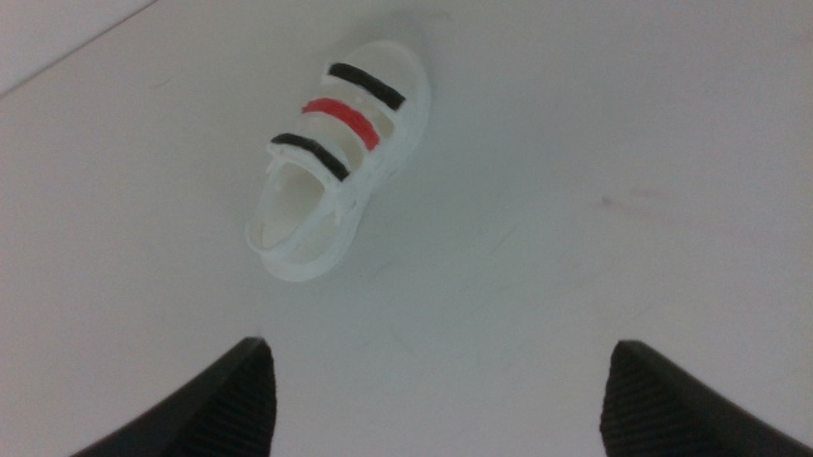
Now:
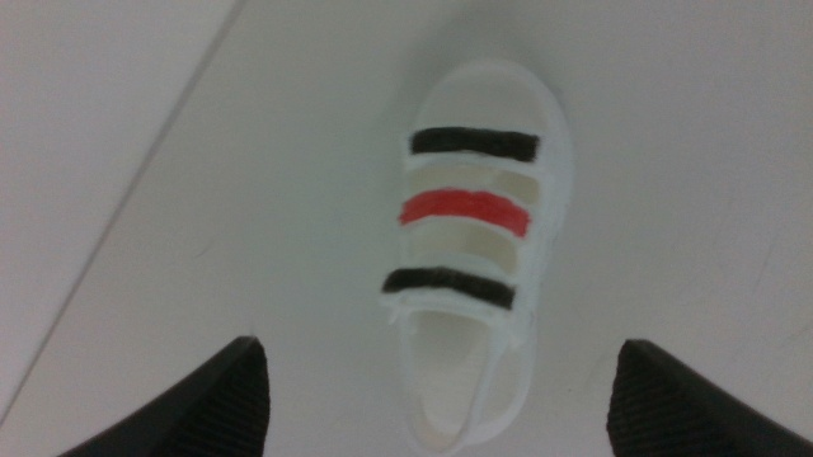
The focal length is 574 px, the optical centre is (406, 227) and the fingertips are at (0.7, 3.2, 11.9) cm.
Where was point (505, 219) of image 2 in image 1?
[364, 134]
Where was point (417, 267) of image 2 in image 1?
[299, 135]
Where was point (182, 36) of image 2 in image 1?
out of view
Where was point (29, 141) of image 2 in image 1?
out of view
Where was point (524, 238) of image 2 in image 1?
[370, 152]
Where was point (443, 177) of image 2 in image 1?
[341, 95]
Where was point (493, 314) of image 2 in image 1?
[331, 181]
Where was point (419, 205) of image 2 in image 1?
[318, 104]
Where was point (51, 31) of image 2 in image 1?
out of view
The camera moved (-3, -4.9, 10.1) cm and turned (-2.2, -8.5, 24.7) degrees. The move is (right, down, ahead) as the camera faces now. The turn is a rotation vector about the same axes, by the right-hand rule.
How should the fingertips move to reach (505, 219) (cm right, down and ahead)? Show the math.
Same point in image 1: (364, 134)
Lens distortion: small
Without the rotation = (364, 134) rotated by (2.2, 8.5, -24.7) degrees = (407, 120)
Parallax in y = 120 − 219 = -99 px
Pixels from centre = 120 − 227 = -107 px
Depth = (focal length × move down − pixels from centre × move ahead) / parallax = (574 × (-4.9) − (-107) × 10.1) / (-99) = (-2812.6 − (-1080.7)) / (-99) = -1731.9 / (-99) = 17.5 cm
Right of the camera = (x − centre x) × depth / focal length = (505 − 406) × 17.5 / 574 = 3.0 cm
Down from the camera = (y − centre y) × depth / focal length = (219 − 227) × 17.5 / 574 = -0.2 cm
From the fingertips = (right, down, depth) − fingertips = (3.0, -0.2, 17.5) − (0.7, 3.2, 11.9) = (2.3, -3.4, 5.6) cm
Between the fingers? no
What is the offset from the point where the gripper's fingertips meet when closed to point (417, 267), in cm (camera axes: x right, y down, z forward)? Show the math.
Same point in image 1: (299, 135)
Lens distortion: small
Without the rotation = (299, 135) rotated by (2.2, 8.5, -24.7) degrees = (350, 150)
Parallax in y = 150 − 267 = -117 px
Pixels from centre = 150 − 227 = -77 px
Depth = (focal length × move down − pixels from centre × move ahead) / parallax = (574 × (-4.9) − (-77) × 10.1) / (-117) = (-2812.6 − (-777.7)) / (-117) = -2034.9 / (-117) = 17.4 cm
Right of the camera = (x − centre x) × depth / focal length = (417 − 406) × 17.4 / 574 = 0.3 cm
Down from the camera = (y − centre y) × depth / focal length = (267 − 227) × 17.4 / 574 = 1.2 cm
From the fingertips = (right, down, depth) − fingertips = (0.3, 1.2, 17.4) − (0.7, 3.2, 11.9) = (-0.4, -2.0, 5.5) cm
Between the fingers? no
